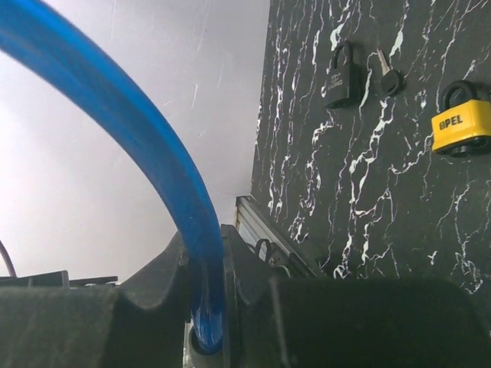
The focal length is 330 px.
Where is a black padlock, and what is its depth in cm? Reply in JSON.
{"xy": [344, 76], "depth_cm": 44.1}
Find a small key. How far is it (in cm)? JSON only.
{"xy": [392, 78], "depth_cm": 38.6}
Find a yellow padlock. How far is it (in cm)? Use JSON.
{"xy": [466, 133], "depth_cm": 28.2}
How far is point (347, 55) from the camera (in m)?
0.461
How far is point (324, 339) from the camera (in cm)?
3.1
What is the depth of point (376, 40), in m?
0.414
